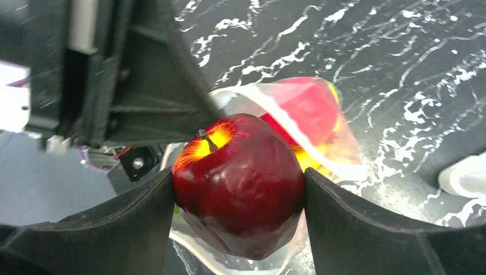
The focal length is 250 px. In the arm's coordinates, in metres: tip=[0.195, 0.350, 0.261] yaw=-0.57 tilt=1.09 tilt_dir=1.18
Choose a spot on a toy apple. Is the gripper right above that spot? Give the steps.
Toy apple: at (229, 172)
Going straight down, the gripper lands at: (240, 171)
Error right in the picture ≈ 0.009 m (measured parallel to the ground, though from here the point appears left of the landing spot)
Error up in the picture ≈ -0.003 m
Picture right, in the arm's axes = (cos(yaw), sin(yaw)) = (cos(-0.57), sin(-0.57)) = (0.842, -0.540)
Picture up, in the arm's axes = (-sin(yaw), cos(yaw)) = (0.540, 0.842)
Move = error right · picture right + error up · picture up = 0.009 · (0.842, -0.540) + (-0.003) · (0.540, 0.842) = (0.006, -0.007) m
Target = tip + move = (0.195, 0.350) + (0.006, -0.007) = (0.201, 0.343) m
Distance to move = √(0.006² + (-0.007)²) = 0.009 m
Lined up (within 0.02 m)? 0.009 < 0.02, so yes
